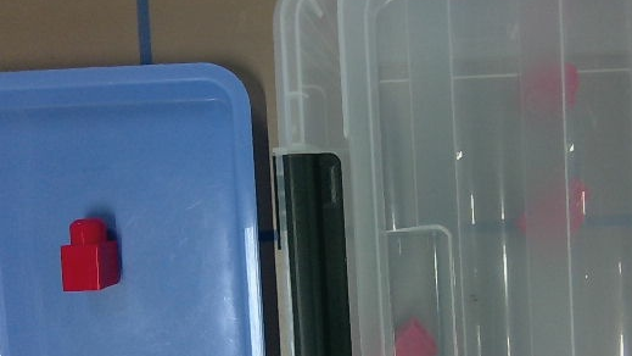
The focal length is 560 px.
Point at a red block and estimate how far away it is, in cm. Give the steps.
Location: (90, 257)
Opposite edges: (90, 218), (90, 289)
Span in the image = 289 - 218 = 71 px
Real span ≈ 5.8 cm
Depth = focal length · real span / span in the image = 560 · 5.8 / 71 = 45.7 cm
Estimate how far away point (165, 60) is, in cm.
47.0
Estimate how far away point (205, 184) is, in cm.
47.6
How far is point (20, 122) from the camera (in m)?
0.471
